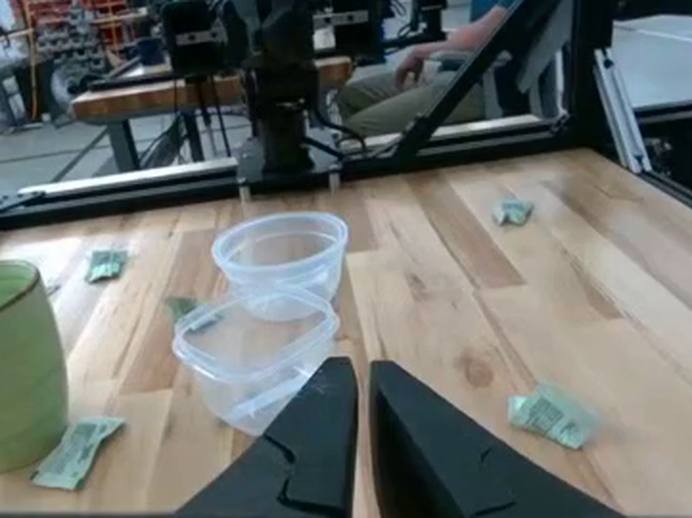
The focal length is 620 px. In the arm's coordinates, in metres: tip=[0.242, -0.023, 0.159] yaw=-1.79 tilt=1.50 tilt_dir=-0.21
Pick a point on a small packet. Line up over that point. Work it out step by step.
Small packet: pixel (543, 413)
Spot straight below the gripper: below the image
Offset right in the image ~ 0.100 m
Offset up in the image ~ 0.201 m
Image right, in the arm's axes = (cos(yaw), sin(yaw)) = (cos(-1.79), sin(-1.79)) = (-0.217, -0.976)
Image up, in the arm's axes = (-sin(yaw), cos(yaw)) = (0.976, -0.217)
Move = offset right * image right + offset up * image up = 0.100 * (-0.217, -0.976) + 0.201 * (0.976, -0.217) = (0.174, -0.141) m
Goal = tip + move = (0.242, -0.023) + (0.174, -0.141) = (0.416, -0.164) m
Length of the move = sqrt(0.174**2 + (-0.141)**2) = 0.224 m
Already lined up (within 0.02 m)? 0.224 >= 0.02, so no
